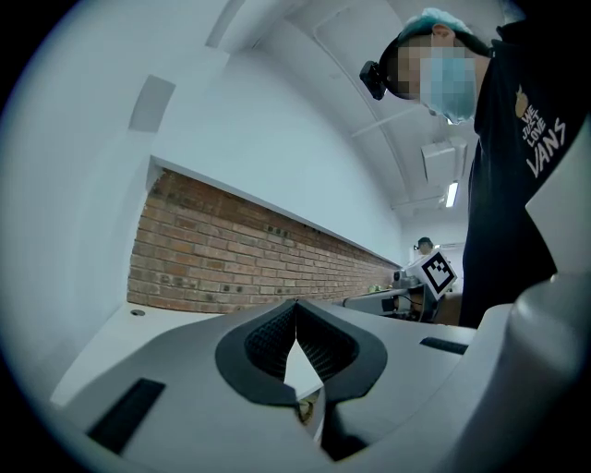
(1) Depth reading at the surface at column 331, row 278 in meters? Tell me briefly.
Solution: The surface at column 331, row 278 sits about 1.373m away.
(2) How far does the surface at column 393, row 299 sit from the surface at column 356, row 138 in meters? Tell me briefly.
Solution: It comes to 2.500m.
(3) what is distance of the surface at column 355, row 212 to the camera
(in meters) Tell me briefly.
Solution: Approximately 1.552m.
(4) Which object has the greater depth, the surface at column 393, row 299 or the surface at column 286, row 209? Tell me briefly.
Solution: The surface at column 286, row 209 is farther.
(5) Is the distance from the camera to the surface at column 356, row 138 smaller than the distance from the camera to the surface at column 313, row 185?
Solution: No.
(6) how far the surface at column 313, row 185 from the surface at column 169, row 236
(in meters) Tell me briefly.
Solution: 1.018m or so.
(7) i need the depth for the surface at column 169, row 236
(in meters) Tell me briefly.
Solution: About 0.554m from the camera.
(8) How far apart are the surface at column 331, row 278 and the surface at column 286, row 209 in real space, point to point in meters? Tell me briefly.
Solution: It's about 0.895m.
